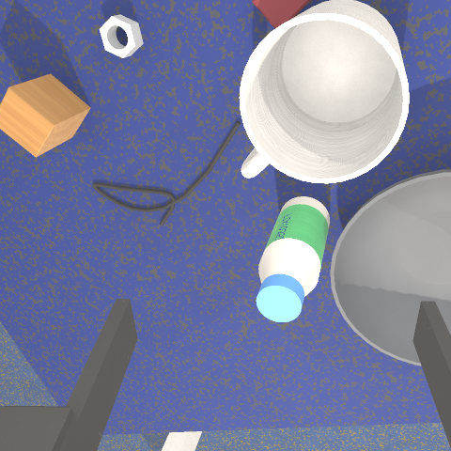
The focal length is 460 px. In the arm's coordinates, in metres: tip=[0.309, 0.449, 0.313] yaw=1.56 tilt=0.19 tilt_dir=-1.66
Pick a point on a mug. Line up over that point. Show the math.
Mug: pixel (325, 94)
Spot straight below the gripper: (343, 92)
Gap right in the picture ≈ -0.013 m
Gap up in the picture ≈ -0.002 m
Picture right, in the arm's axes = (cos(yaw), sin(yaw)) = (cos(1.56), sin(1.56)) = (0.011, 1.000)
Picture up, in the arm's axes = (-sin(yaw), cos(yaw)) = (-1.000, 0.011)
Move = gap right × picture right + gap up × picture up = -0.013 × (0.011, 1.000) + (-0.002) × (-1.000, 0.011) = (0.002, -0.013) m
New position = tip + move = (0.309, 0.449) + (0.002, -0.013) = (0.311, 0.436) m
Distance to move = √(0.002² + (-0.013)²) = 0.013 m
Lined up before the move (within 0.02 m)? 0.013 < 0.02, so yes
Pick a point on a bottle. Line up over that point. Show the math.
Bottle: pixel (292, 258)
Spot straight below the gripper: (343, 92)
Gap right in the picture ≈ -0.022 m
Gap up in the picture ≈ -0.092 m
Picture right, in the arm's axes = (cos(yaw), sin(yaw)) = (cos(1.56), sin(1.56)) = (0.011, 1.000)
Picture up, in the arm's axes = (-sin(yaw), cos(yaw)) = (-1.000, 0.011)
Move = gap right × picture right + gap up × picture up = -0.022 × (0.011, 1.000) + (-0.092) × (-1.000, 0.011) = (0.092, -0.023) m
New position = tip + move = (0.309, 0.449) + (0.092, -0.023) = (0.401, 0.426) m
Distance to move = √(0.092² + (-0.023)²) = 0.095 m
Lined up before the move (within 0.02 m)? 0.095 ≥ 0.02, so no
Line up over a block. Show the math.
Block: pixel (40, 114)
Spot straight below the gripper: (343, 92)
Gap right in the picture ≈ -0.220 m
Gap up in the picture ≈ -0.014 m
Picture right, in the arm's axes = (cos(yaw), sin(yaw)) = (cos(1.56), sin(1.56)) = (0.011, 1.000)
Picture up, in the arm's axes = (-sin(yaw), cos(yaw)) = (-1.000, 0.011)
Move = gap right × picture right + gap up × picture up = -0.220 × (0.011, 1.000) + (-0.014) × (-1.000, 0.011) = (0.012, -0.220) m
New position = tip + move = (0.309, 0.449) + (0.012, -0.220) = (0.321, 0.229) m
Distance to move = √(0.012² + (-0.220)²) = 0.220 m
Lined up before the move (within 0.02 m)? 0.220 ≥ 0.02, so no
